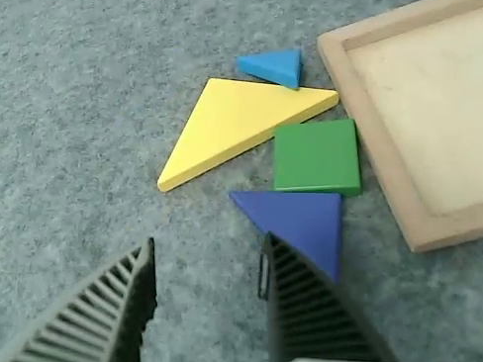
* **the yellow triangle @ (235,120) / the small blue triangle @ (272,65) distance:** 32 millimetres.
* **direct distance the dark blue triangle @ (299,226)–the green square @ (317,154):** 34 millimetres.
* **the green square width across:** 34 millimetres.
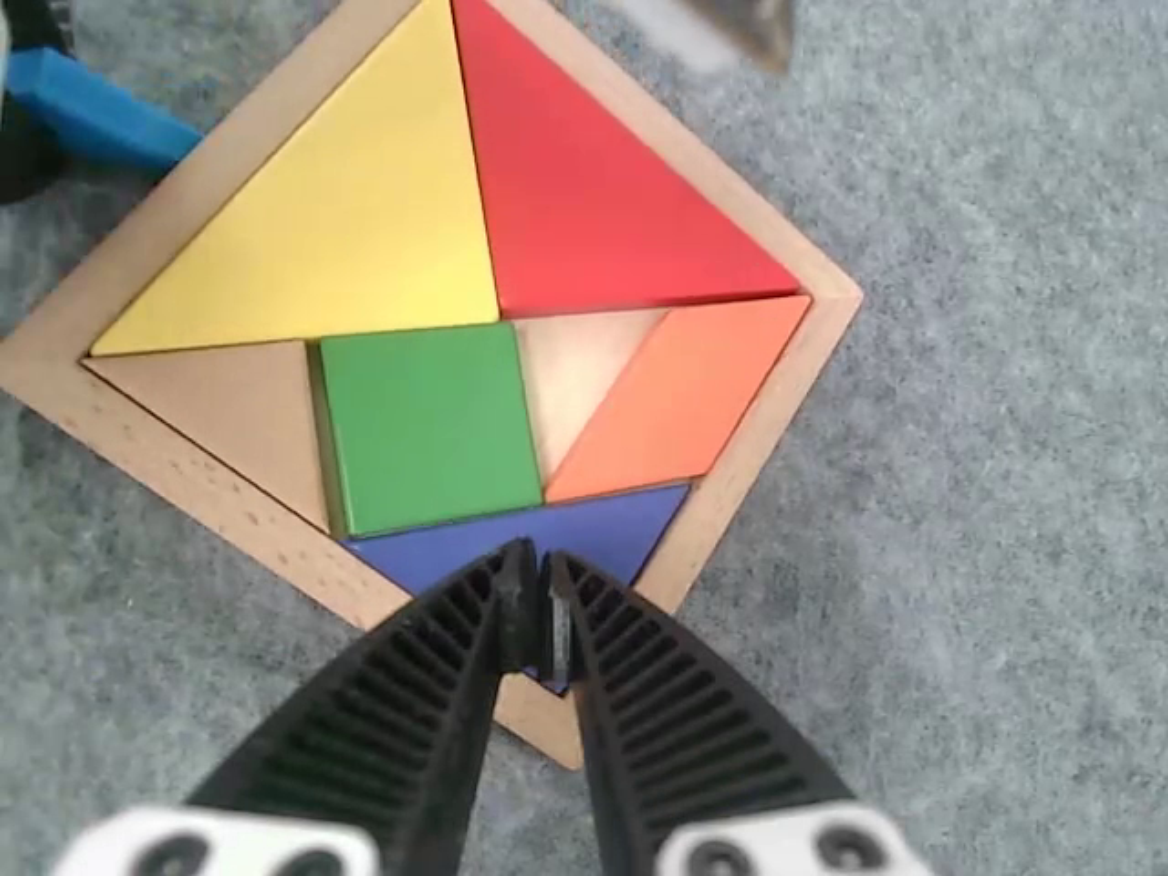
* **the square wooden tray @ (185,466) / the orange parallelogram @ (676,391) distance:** 92 millimetres.
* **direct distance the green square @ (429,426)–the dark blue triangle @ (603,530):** 39 millimetres.
